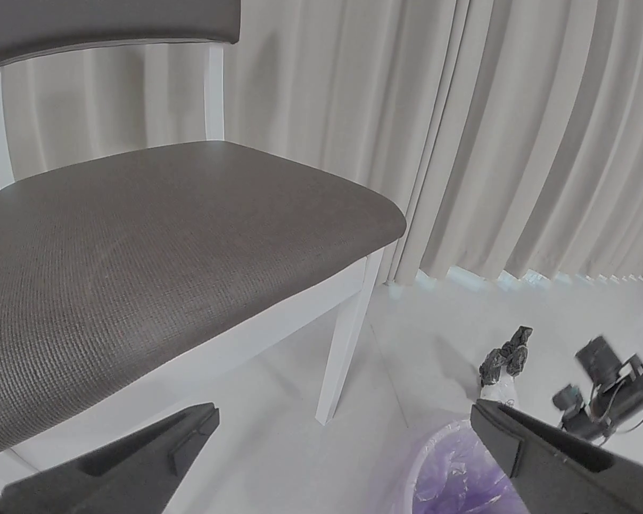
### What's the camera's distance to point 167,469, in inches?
2.4 inches or so.

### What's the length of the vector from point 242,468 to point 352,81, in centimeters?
Just about 81.9 centimeters.

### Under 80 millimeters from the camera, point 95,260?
nope

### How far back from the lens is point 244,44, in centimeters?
Estimated at 54.3 centimeters.

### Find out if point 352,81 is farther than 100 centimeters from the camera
nope

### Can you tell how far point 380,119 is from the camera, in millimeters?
The camera is 642 millimeters from point 380,119.

